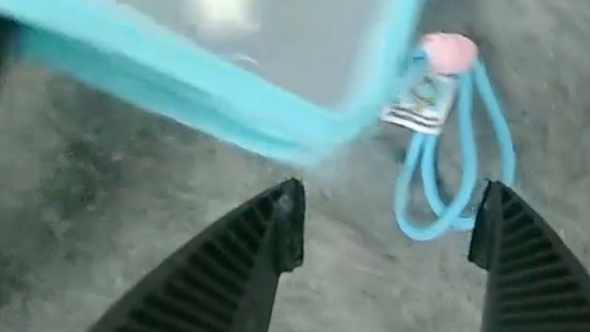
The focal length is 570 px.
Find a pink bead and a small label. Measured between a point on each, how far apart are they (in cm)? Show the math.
Pink bead: at (450, 51), depth ≈ 26.3 cm
Small label: at (422, 108), depth ≈ 26.6 cm
Difference across the image ≈ 2.9 cm
Depth difference = 26.6 - 26.3 = 0.3 cm
Straight-line distance = √(difference across the image² + depth difference²) = √(2.9² + 0.3²) = 2.9 cm
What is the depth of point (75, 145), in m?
0.26
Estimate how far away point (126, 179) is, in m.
0.26
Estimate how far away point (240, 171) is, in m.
0.26
